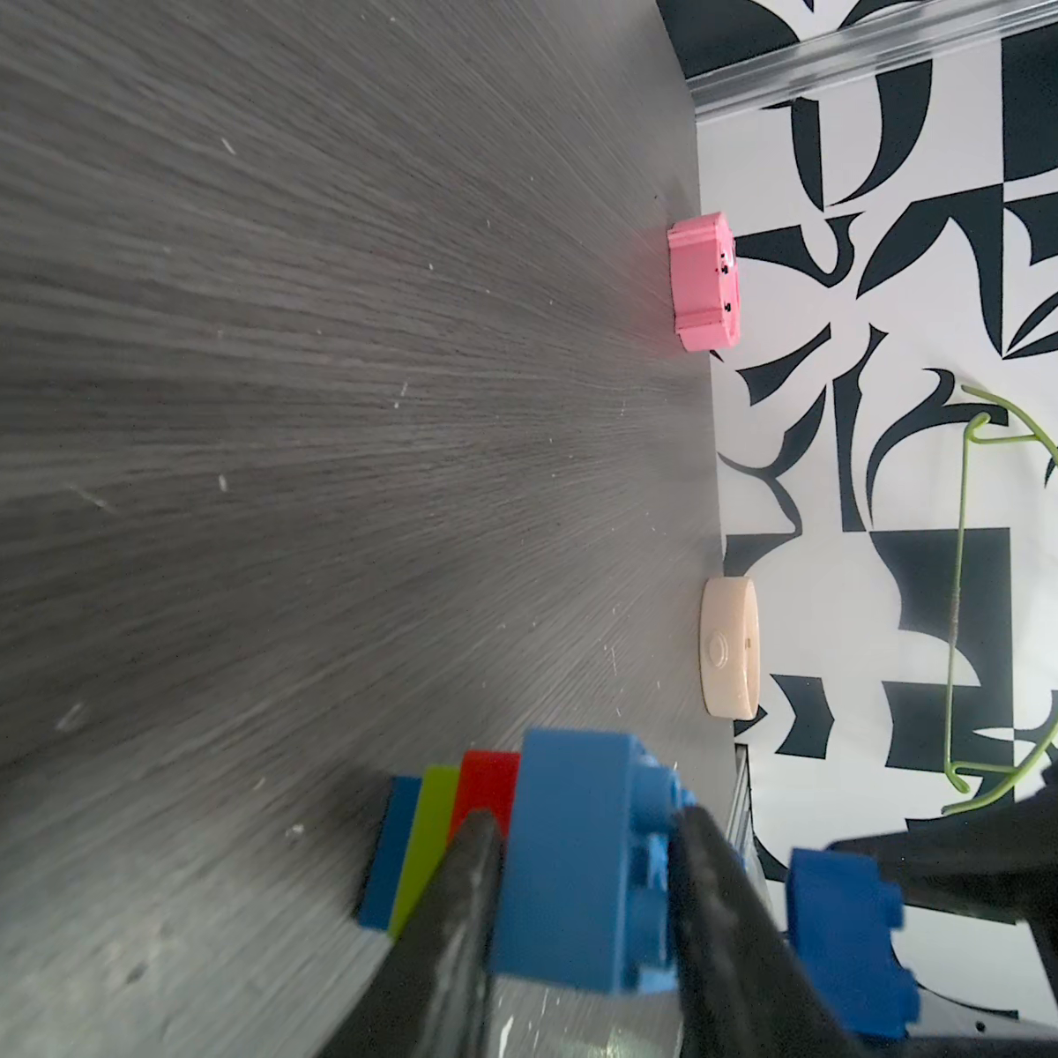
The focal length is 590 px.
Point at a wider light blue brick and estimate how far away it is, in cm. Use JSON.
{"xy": [580, 920], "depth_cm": 7.6}
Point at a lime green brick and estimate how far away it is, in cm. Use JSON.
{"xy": [433, 795], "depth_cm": 14.4}
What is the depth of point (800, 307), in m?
0.68
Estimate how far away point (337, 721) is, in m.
0.14
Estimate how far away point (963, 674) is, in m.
0.64
